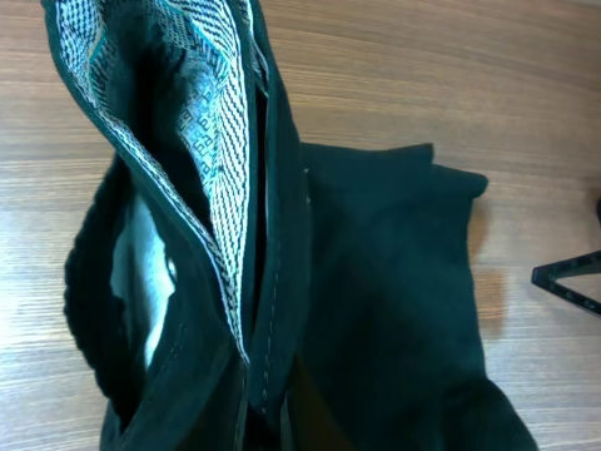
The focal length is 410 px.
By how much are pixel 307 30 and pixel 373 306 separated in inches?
10.84

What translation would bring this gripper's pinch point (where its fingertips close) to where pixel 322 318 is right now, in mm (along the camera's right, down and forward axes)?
(26, 44, 246)

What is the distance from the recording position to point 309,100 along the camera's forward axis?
15.38 inches

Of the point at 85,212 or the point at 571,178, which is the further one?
the point at 571,178

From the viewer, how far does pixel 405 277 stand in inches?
14.71

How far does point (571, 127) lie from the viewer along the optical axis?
0.500 m

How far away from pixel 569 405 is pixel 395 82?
14.26 inches

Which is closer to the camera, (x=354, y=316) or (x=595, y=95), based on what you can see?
(x=354, y=316)

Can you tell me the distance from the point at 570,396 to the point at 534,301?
96mm

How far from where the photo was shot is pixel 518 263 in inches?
16.90

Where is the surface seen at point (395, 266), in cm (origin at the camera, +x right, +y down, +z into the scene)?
(8.4, 3.7, 37.3)

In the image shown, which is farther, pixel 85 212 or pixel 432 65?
pixel 432 65

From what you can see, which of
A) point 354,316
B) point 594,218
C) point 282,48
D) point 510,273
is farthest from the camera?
point 594,218

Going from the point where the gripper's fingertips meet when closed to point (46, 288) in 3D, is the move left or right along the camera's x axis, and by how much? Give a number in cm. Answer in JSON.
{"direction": "left", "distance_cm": 17.8}

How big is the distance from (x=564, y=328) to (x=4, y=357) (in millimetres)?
500

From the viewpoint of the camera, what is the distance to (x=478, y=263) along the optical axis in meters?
0.413

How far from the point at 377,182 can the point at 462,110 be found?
149 millimetres

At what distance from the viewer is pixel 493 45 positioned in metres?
0.488

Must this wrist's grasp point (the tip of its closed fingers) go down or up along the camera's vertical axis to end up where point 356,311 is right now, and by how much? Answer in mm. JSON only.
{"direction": "down", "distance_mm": 40}

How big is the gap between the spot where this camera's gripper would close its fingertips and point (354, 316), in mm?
267

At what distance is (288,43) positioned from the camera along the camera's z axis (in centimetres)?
39.6

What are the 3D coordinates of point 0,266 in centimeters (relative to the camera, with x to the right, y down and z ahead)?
(-21.7, 2.9, 27.6)

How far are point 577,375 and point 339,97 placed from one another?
0.364 meters

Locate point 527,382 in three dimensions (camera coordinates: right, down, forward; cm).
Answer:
(21.6, 15.0, 40.1)

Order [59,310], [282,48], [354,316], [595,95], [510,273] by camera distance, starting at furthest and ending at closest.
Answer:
[595,95], [510,273], [282,48], [354,316], [59,310]

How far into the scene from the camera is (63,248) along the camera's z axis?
292mm

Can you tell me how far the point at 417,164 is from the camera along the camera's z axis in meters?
0.399
